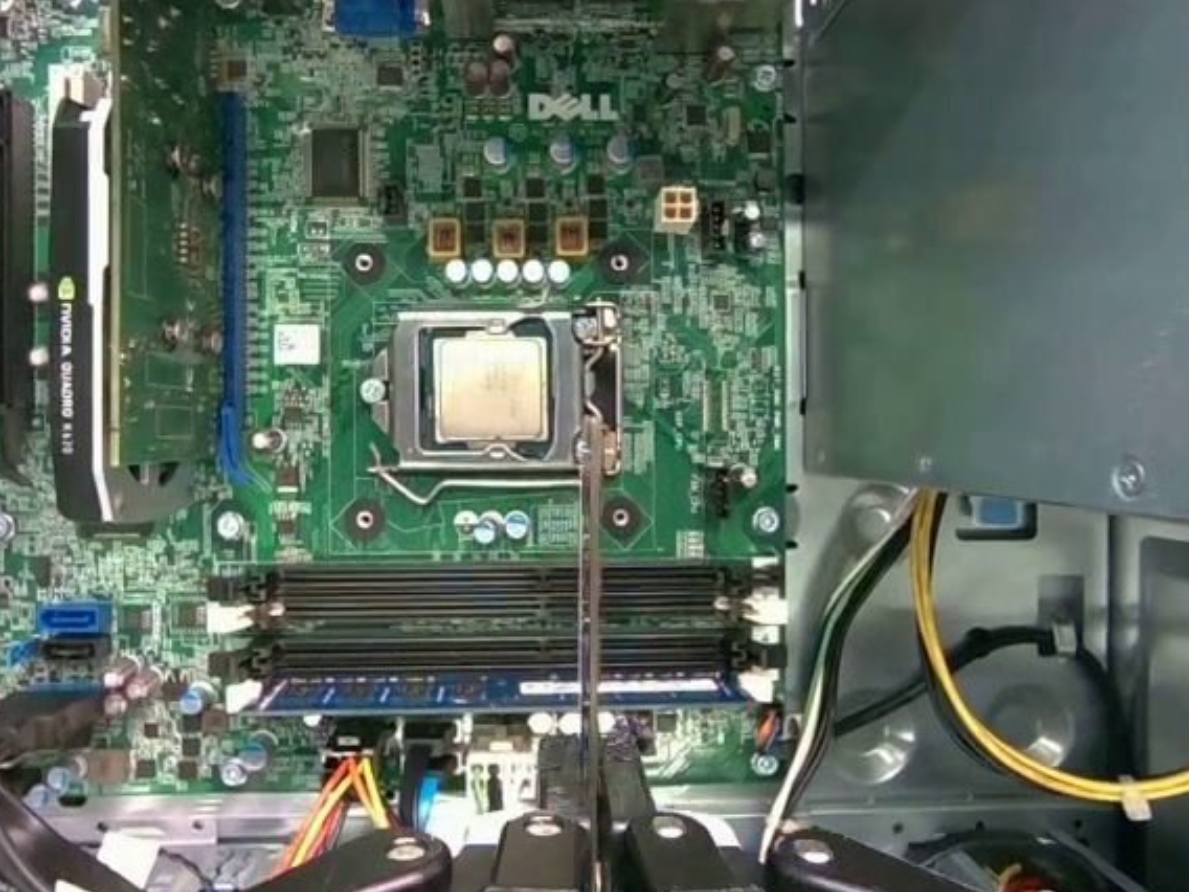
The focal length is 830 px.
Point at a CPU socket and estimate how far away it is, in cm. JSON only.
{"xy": [492, 390], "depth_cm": 23.8}
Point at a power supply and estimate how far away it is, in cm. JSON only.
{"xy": [1003, 204], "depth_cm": 15.1}
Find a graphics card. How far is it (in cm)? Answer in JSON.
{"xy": [80, 306], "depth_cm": 17.0}
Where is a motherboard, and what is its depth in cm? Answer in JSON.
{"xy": [352, 225], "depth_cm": 24.2}
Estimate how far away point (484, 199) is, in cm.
24.3
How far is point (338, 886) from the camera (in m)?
0.094
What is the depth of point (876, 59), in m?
0.204
